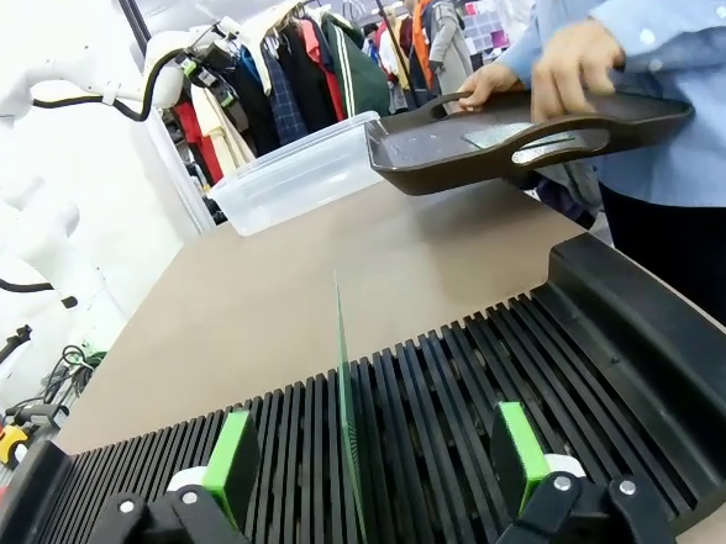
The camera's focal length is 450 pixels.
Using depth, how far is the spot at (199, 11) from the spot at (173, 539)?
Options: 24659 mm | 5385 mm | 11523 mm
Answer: 5385 mm
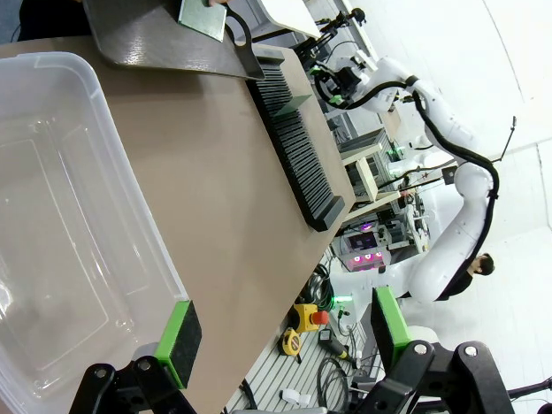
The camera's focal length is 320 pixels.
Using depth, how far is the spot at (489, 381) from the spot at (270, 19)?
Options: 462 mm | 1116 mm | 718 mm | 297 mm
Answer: 1116 mm
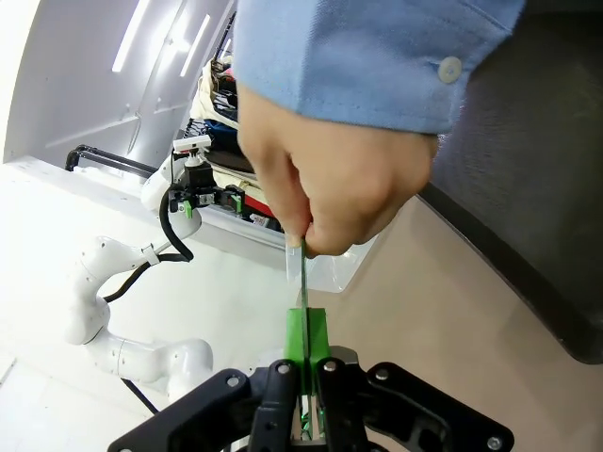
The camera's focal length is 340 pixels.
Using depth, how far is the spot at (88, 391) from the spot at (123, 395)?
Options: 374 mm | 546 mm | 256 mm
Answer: 374 mm
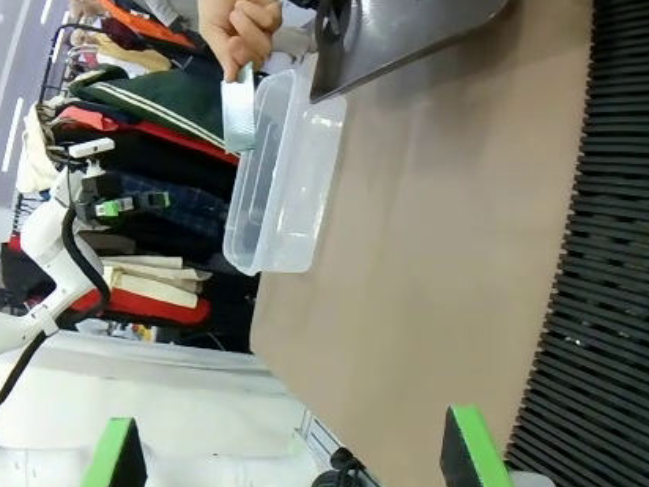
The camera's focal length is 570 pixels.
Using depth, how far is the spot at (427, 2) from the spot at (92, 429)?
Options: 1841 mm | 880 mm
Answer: 1841 mm
